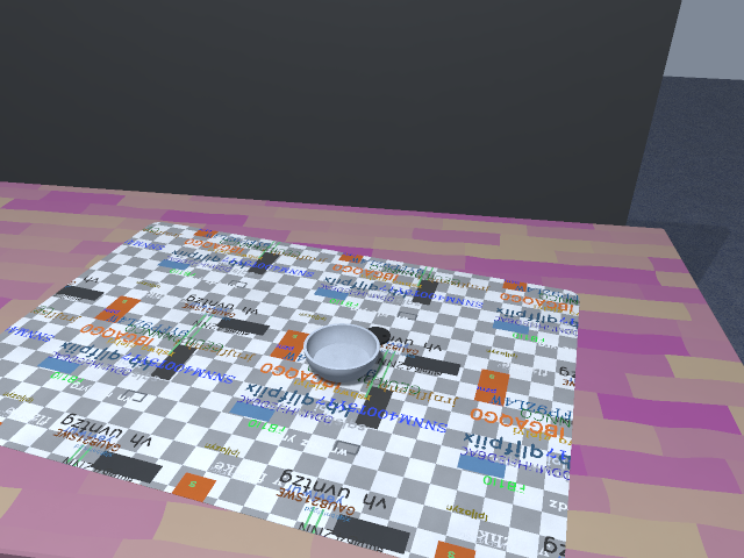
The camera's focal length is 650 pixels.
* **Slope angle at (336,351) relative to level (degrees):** 0
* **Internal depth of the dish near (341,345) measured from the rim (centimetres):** 1.6
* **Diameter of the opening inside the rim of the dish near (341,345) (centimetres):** 6.0
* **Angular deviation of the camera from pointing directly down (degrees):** 59
